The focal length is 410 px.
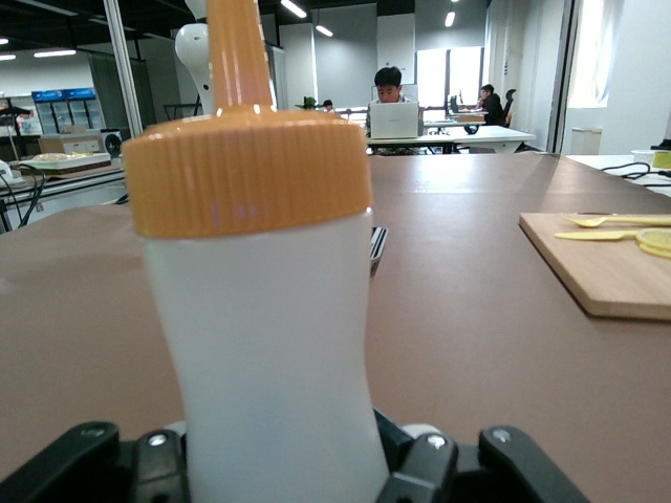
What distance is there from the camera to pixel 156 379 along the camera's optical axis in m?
0.301

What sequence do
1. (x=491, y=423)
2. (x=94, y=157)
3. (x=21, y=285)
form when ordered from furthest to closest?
(x=94, y=157) > (x=21, y=285) > (x=491, y=423)

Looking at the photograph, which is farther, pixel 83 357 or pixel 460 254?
pixel 460 254

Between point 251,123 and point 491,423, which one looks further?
point 491,423

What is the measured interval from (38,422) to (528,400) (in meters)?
0.320

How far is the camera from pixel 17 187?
4.449ft

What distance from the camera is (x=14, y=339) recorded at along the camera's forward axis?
1.203 feet

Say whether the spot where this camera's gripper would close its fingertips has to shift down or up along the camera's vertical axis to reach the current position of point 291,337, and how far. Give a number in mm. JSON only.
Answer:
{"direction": "up", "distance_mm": 41}

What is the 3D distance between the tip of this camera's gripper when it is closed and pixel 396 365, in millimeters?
154

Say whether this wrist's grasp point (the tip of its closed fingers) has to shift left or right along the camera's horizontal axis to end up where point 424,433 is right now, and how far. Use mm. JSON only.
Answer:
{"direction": "right", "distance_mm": 36}

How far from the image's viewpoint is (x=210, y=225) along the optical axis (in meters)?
0.081

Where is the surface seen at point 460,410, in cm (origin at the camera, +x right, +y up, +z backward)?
(7.8, -10.0, -25.7)

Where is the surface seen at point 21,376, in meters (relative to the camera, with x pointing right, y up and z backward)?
(-0.245, -0.096, -0.311)

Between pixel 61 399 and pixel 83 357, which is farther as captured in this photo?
pixel 83 357

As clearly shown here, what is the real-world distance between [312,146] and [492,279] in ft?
1.354

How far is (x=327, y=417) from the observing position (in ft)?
0.312

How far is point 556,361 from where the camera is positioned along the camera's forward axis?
302 mm

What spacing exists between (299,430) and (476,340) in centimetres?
27.4

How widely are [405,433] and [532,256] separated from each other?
46.3 centimetres

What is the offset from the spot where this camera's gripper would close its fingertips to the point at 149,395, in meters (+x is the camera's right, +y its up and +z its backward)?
(-0.122, -0.041, -0.120)

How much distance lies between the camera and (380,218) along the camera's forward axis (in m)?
0.725

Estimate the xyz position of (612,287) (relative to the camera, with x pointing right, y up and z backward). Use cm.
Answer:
(25.9, -3.3, -38.0)

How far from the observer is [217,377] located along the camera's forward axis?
9.0 cm

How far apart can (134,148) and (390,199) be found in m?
0.804

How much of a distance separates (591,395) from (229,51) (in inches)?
11.52

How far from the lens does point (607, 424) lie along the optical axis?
0.786 feet

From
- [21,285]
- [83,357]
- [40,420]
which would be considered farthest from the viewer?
[21,285]
